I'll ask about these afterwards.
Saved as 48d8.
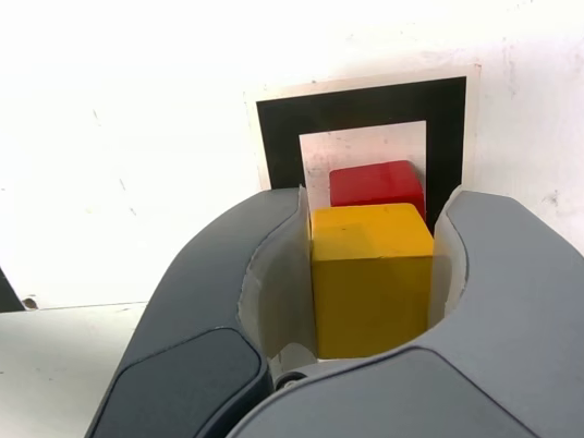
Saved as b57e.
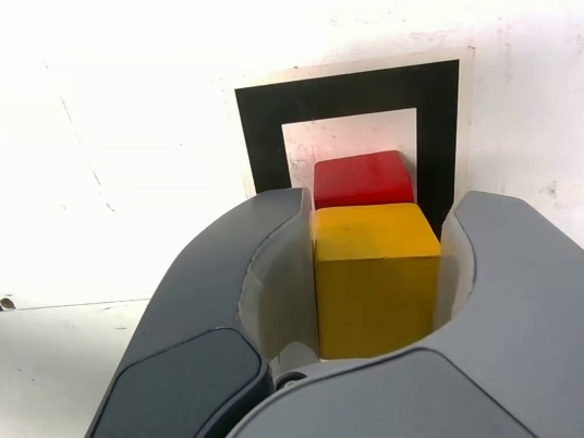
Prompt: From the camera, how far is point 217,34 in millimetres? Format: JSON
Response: {"value_mm": 180}

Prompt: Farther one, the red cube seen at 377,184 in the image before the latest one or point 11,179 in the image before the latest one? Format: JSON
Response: {"value": "point 11,179 in the image before the latest one"}

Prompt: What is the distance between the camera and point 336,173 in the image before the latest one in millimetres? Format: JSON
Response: {"value_mm": 211}

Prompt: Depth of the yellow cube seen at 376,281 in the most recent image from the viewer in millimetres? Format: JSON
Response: {"value_mm": 119}

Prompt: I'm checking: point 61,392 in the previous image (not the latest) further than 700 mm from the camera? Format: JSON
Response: {"value": false}

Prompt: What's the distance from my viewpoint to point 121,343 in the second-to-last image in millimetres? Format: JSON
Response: {"value_mm": 279}

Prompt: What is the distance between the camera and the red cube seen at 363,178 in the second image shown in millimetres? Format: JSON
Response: {"value_mm": 177}

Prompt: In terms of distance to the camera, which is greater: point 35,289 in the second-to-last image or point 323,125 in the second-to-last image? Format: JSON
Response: {"value": "point 35,289 in the second-to-last image"}

